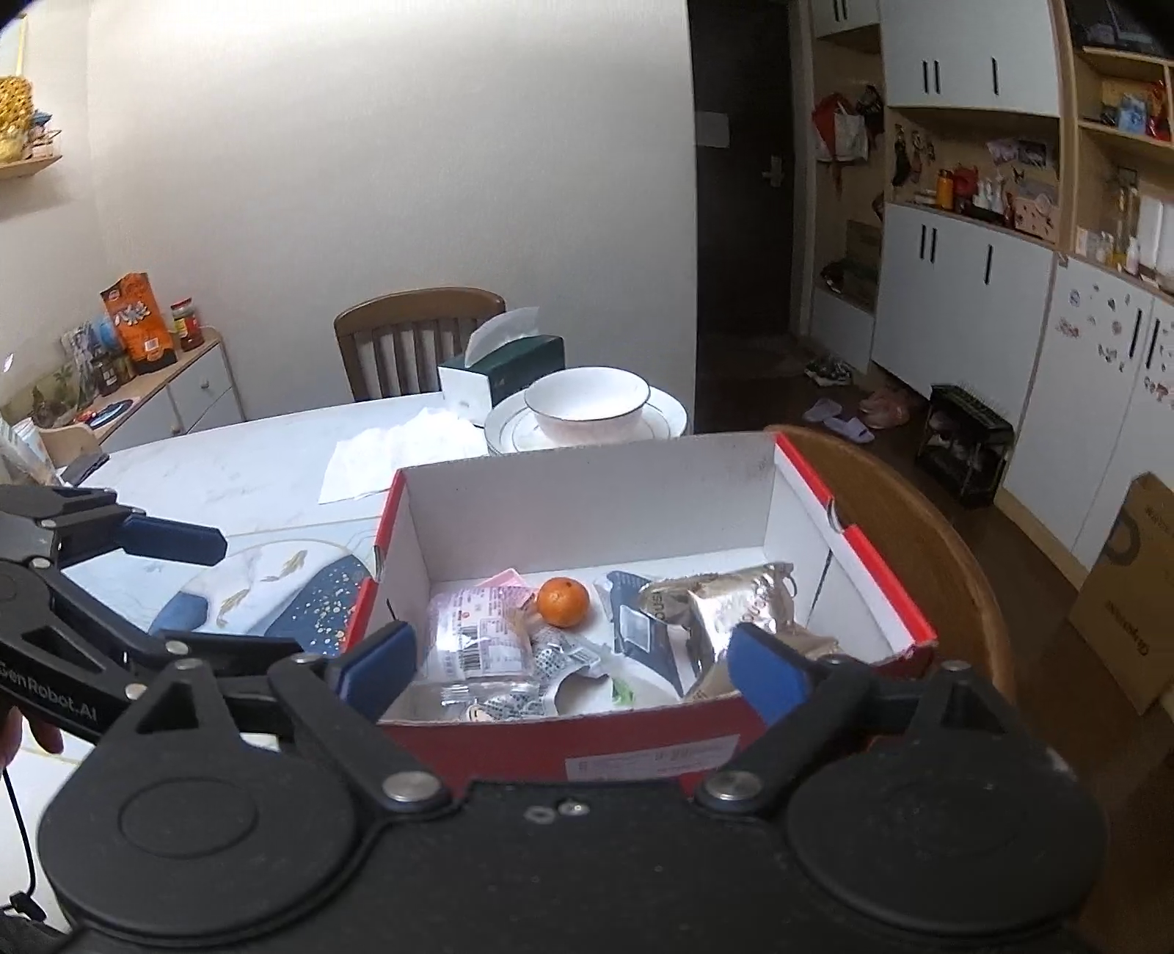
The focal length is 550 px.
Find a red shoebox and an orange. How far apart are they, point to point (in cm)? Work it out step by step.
Red shoebox: at (719, 501), depth ~ 41.4 cm
Orange: at (564, 601), depth ~ 37.3 cm
Offset in the image plane ~ 13.7 cm
Depth offset = 41.4 - 37.3 = 4.1 cm
Total distance = sqrt(offset in the image plane**2 + depth offset**2) = sqrt(13.7**2 + 4.1**2) = 14.3 cm
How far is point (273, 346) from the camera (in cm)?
128.4
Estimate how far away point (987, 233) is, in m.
1.38
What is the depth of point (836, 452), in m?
0.52
